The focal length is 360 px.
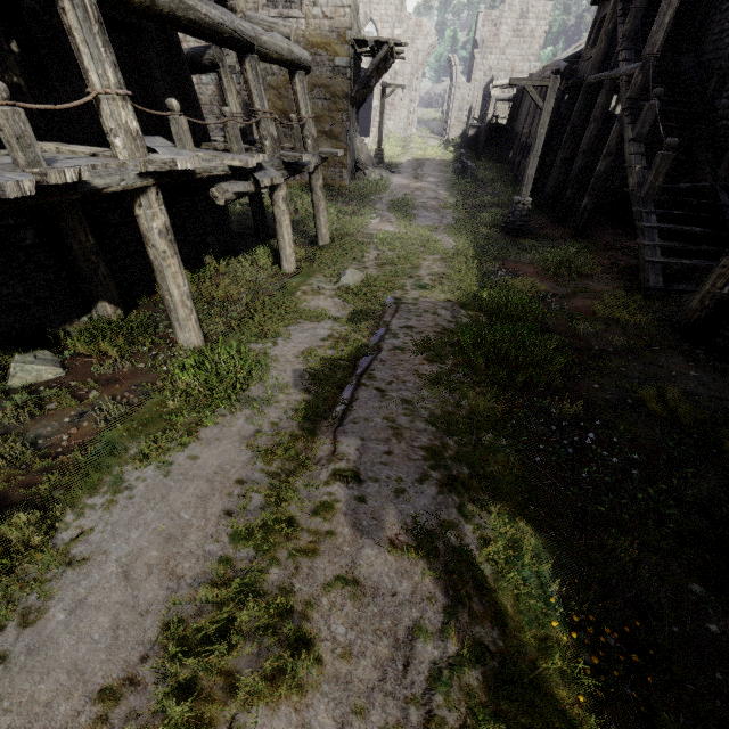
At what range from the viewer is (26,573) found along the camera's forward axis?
9.59ft

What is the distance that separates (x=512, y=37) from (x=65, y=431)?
45.8 meters

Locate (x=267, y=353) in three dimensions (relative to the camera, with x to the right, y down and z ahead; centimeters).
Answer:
(-153, -17, 571)

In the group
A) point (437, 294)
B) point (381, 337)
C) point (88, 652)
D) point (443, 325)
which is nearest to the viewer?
point (88, 652)

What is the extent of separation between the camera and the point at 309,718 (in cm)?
228

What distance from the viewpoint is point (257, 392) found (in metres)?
5.05

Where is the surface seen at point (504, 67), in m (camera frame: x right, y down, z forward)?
(13.31, -28.31, 34.78)

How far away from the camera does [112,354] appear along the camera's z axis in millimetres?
6066

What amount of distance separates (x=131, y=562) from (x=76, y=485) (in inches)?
52.2

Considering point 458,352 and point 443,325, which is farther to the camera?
point 443,325

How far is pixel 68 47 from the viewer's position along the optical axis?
6.23 meters

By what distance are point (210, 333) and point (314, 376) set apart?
2.75 metres

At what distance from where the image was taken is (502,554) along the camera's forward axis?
3.32 metres

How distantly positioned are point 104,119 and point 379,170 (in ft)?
68.0

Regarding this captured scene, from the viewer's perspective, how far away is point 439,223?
46.5 feet

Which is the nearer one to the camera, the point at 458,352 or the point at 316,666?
the point at 316,666

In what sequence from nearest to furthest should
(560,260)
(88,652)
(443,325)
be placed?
1. (88,652)
2. (443,325)
3. (560,260)

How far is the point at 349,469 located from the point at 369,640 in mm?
1626

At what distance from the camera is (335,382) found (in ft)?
17.3

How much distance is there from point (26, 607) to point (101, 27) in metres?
6.10

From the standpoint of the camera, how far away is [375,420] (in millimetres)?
4723

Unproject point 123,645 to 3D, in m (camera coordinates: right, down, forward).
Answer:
(-1.68, 1.96, 2.55)

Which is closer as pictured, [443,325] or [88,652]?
[88,652]
